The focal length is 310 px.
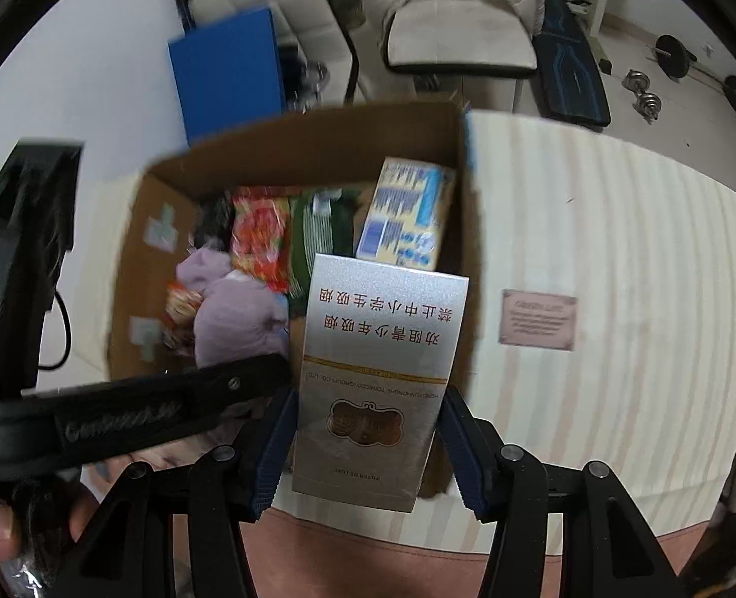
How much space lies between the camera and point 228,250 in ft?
1.004

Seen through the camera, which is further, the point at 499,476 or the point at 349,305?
the point at 349,305

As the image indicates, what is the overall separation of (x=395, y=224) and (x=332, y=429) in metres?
0.161

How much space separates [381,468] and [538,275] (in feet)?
0.723

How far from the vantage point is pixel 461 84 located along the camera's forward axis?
103.5 cm

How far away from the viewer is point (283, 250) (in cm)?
28.8

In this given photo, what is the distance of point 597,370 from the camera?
0.733 ft

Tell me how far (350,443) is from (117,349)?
0.972ft

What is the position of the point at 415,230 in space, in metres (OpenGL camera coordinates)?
(0.035, 0.051, -0.224)

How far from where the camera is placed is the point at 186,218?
0.337 metres

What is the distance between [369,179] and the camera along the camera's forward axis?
286 millimetres

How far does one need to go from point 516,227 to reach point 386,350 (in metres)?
0.214

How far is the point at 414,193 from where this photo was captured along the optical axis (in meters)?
0.226

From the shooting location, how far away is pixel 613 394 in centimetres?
21.5

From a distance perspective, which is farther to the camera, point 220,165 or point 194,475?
point 220,165

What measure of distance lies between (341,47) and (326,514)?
1.011 meters

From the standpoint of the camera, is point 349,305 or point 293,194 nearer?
point 349,305

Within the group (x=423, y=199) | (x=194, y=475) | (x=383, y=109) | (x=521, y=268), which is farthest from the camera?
(x=521, y=268)

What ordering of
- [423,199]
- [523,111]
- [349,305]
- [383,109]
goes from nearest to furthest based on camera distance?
1. [349,305]
2. [383,109]
3. [423,199]
4. [523,111]

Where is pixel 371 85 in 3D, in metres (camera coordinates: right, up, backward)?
(0.018, 0.897, -1.079)

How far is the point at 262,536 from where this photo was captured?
0.289 metres

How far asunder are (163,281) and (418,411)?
337 millimetres

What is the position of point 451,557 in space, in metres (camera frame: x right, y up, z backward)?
(0.089, -0.270, -0.234)
